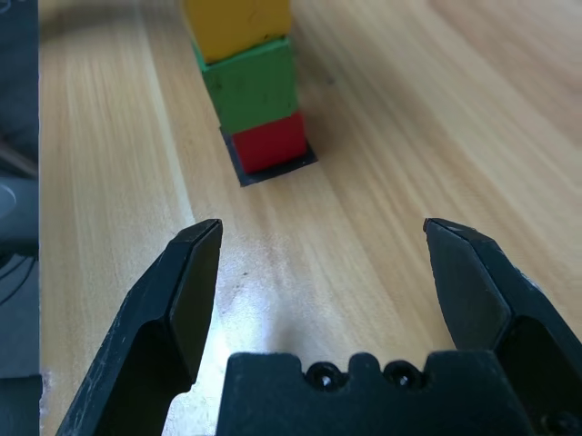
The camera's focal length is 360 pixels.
Do you know how wide the matte red cube at column 265, row 145 is?

About 3.7 centimetres

Please compare the matte red cube at column 265, row 145 and the yellow block at column 227, row 27 and say which is nearer to the camera.

The yellow block

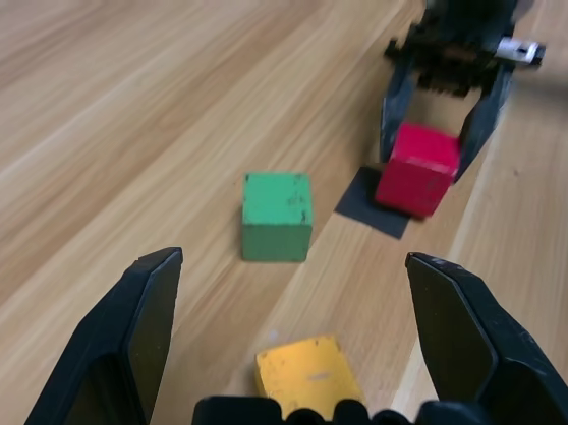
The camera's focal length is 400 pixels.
Do you know how wide the light green matte cube at column 276, row 214 is?

About 3.8 centimetres

Please compare the matte red cube at column 421, row 170 and the yellow block at column 305, row 373 and say which is nearer to the camera.

The yellow block

